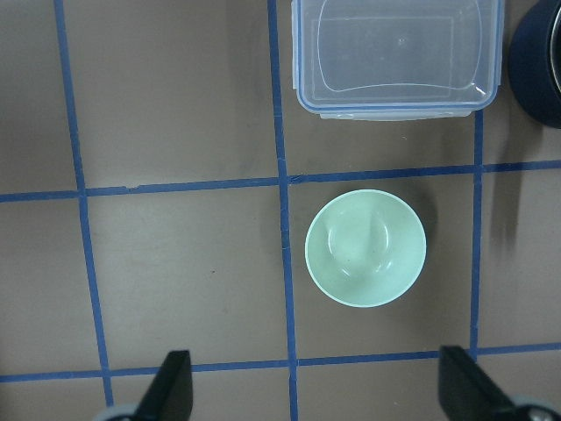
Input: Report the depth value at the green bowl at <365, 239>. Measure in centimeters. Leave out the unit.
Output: 50.3
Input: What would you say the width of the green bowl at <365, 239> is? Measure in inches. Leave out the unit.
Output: 5.3
